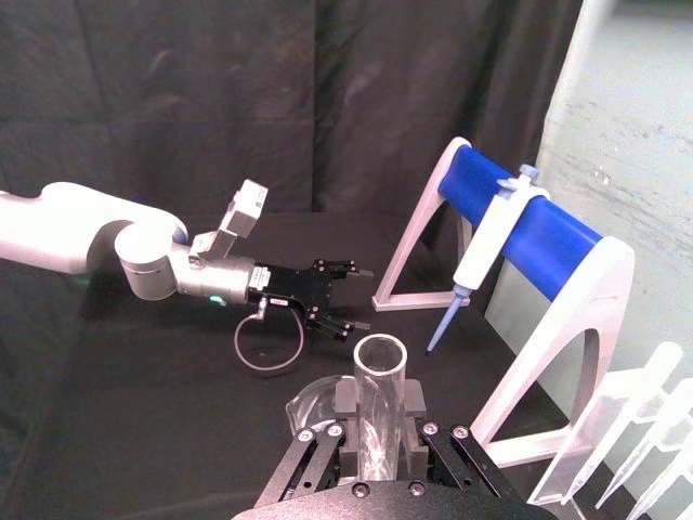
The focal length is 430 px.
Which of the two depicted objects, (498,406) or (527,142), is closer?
(498,406)

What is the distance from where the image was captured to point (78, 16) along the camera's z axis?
27.03 inches

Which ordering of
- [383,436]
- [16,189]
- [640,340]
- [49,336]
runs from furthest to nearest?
[49,336] > [16,189] > [640,340] > [383,436]

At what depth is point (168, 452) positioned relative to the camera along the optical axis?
0.442 metres

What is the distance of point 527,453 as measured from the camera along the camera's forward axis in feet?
1.554

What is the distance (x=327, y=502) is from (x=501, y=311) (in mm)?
1098

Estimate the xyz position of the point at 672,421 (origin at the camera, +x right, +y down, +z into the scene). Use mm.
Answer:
(230, 113, 297)

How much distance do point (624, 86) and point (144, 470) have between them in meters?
0.916

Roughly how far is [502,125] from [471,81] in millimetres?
113

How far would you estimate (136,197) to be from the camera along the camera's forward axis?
0.860 metres

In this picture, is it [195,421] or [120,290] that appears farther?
[120,290]

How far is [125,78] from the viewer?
74.3 centimetres

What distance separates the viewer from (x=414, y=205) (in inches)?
38.88

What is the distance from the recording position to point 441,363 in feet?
1.977

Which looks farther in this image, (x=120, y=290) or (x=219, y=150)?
(x=219, y=150)

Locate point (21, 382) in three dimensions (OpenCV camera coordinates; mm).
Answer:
(-796, 299, 1035)

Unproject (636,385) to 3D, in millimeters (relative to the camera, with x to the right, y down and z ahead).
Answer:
(227, 97, 330)

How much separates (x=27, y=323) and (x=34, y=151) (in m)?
0.409

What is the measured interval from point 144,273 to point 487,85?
74.4 centimetres

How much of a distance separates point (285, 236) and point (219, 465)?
1.628ft

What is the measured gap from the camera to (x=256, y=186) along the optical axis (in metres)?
0.406

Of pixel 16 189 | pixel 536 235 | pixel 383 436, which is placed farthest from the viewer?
pixel 16 189

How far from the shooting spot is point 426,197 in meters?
0.597
